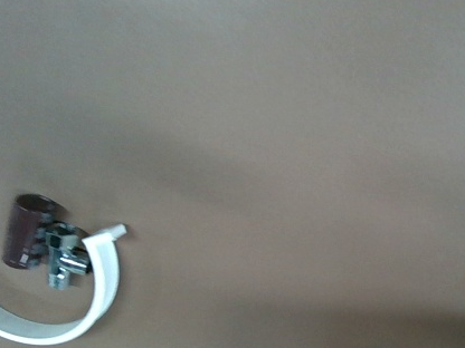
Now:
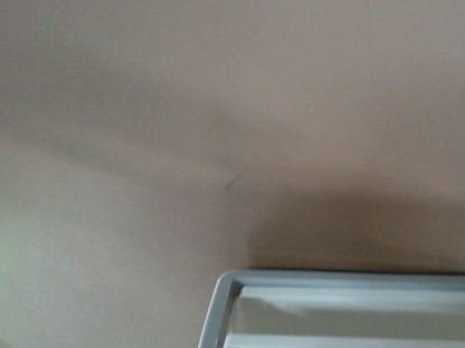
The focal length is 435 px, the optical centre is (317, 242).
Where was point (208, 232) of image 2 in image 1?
out of view
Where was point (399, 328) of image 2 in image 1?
out of view
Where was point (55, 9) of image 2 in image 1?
[232, 295]
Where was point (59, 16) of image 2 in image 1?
[234, 299]
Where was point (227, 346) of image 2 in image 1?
out of view
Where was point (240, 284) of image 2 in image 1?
out of view
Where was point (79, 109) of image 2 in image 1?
out of view
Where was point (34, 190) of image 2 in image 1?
out of view
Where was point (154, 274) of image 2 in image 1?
out of view
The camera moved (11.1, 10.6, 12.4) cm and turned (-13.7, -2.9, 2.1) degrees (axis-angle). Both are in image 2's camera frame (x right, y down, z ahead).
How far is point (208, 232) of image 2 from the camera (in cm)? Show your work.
Same point in image 1: out of view, so can't triangulate
Estimated depth ≈ 36.6 cm
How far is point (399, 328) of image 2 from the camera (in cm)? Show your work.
Same point in image 1: out of view, so can't triangulate
Estimated depth ≈ 36.6 cm
